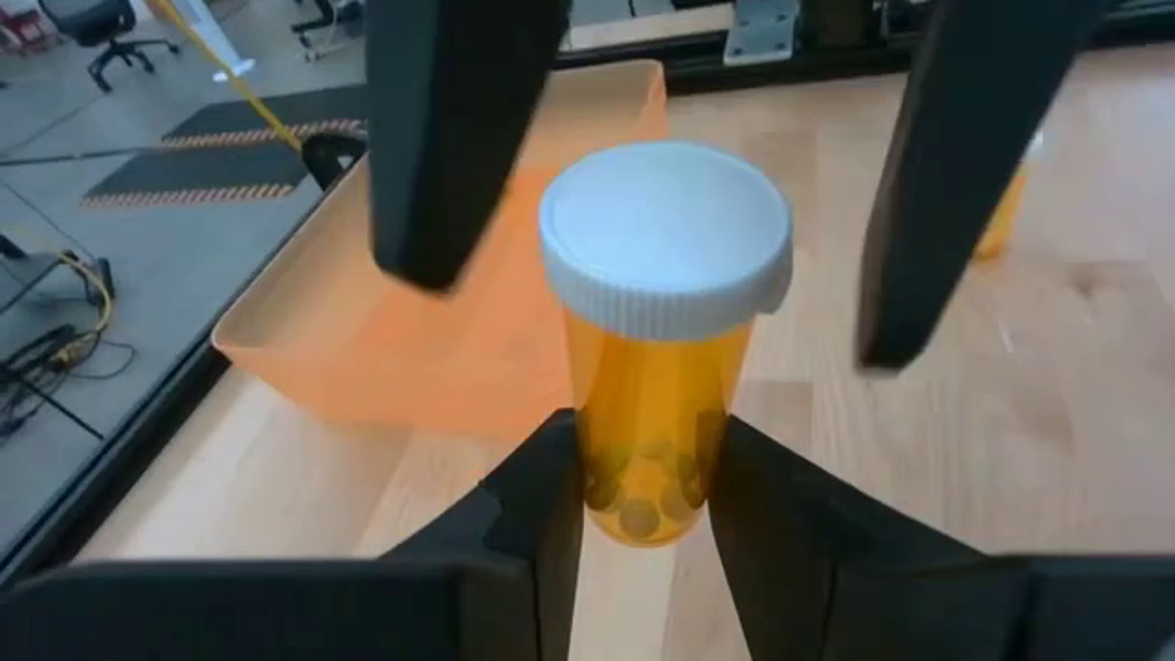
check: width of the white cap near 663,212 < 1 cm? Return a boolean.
False
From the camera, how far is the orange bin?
24.7 cm.
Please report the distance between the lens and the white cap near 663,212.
6.1 cm.
